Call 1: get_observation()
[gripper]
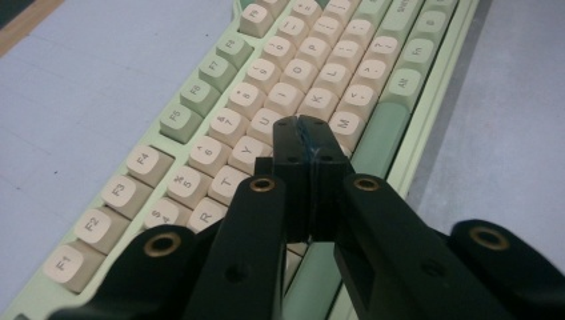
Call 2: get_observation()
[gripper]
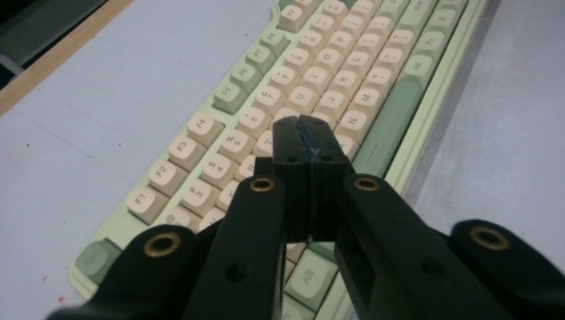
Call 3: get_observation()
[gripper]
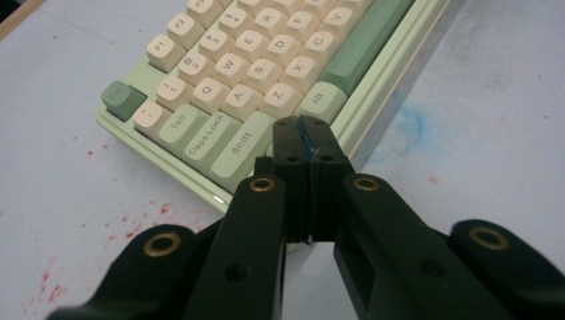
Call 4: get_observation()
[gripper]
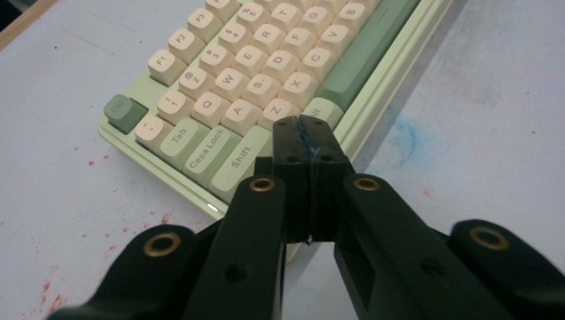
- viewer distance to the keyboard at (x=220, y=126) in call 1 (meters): 0.152
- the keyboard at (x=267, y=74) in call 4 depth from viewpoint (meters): 0.163
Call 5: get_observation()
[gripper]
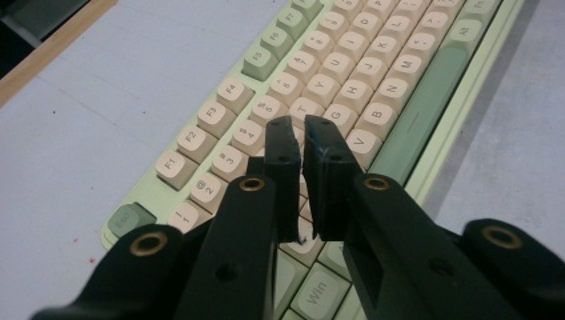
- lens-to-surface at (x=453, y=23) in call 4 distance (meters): 0.181
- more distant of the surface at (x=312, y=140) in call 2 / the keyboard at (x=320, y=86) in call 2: keyboard at (x=320, y=86) in call 2
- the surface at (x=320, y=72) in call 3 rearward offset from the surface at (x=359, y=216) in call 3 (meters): 0.080
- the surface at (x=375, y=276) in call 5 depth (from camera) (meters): 0.072
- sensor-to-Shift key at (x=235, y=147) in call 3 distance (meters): 0.136
